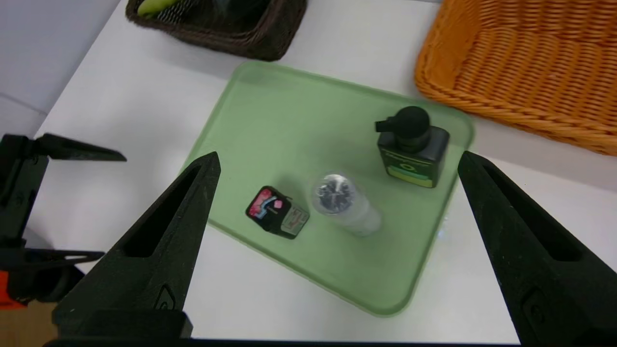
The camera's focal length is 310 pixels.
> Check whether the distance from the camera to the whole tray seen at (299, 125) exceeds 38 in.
No.
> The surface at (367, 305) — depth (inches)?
14.2 in.
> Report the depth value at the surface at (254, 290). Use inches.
16.1 in.
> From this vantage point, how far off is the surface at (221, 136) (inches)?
19.9 in.
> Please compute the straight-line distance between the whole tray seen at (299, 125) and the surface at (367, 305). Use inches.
10.2 in.
